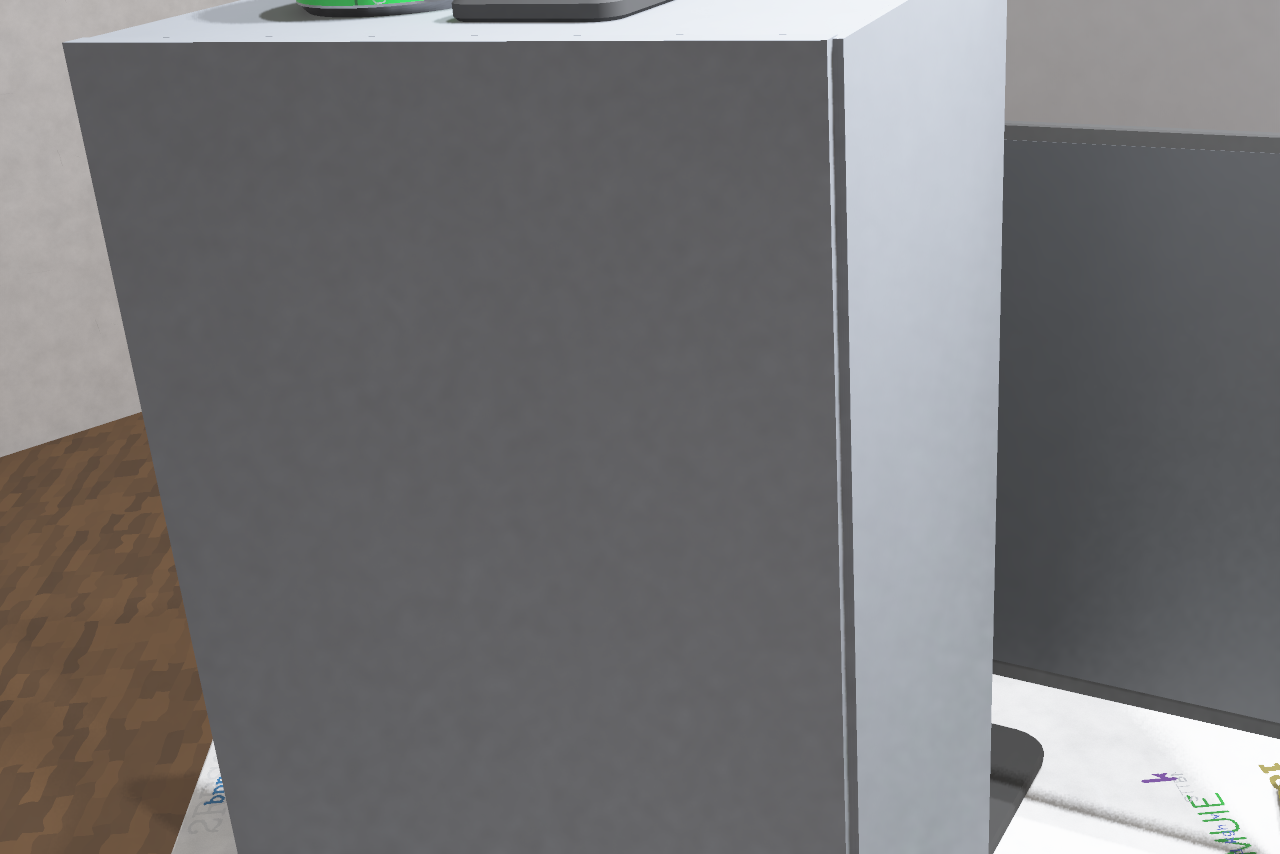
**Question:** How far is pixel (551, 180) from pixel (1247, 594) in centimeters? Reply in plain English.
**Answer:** The 3D distance between pixel (551, 180) and pixel (1247, 594) comes to 54.2 centimetres.

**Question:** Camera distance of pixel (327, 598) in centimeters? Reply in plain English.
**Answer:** Seen from the camera, pixel (327, 598) lies at a depth of 64.0 centimetres.

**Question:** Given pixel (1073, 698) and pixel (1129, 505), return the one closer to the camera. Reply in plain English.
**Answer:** The nearer to the camera, of pixel (1073, 698) and pixel (1129, 505), is pixel (1129, 505).

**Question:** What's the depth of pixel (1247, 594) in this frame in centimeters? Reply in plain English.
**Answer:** Pixel (1247, 594) has a depth from the camera of 86.6 centimetres.

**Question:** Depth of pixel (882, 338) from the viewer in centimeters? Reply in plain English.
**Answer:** The range from the camera to pixel (882, 338) is 54.1 centimetres.

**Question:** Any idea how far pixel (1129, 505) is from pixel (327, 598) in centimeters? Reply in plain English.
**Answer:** A string stretched from pixel (1129, 505) to pixel (327, 598) would measure 48.1 centimetres.

